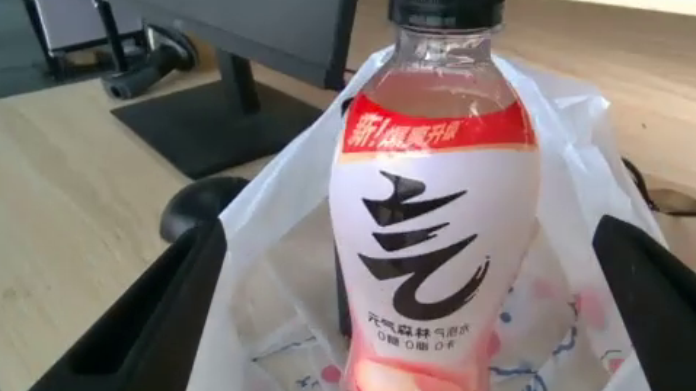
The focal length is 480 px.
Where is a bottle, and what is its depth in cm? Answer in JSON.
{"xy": [433, 188], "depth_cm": 12.2}
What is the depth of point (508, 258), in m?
0.146
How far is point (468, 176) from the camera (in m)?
0.122
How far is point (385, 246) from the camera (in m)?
0.134
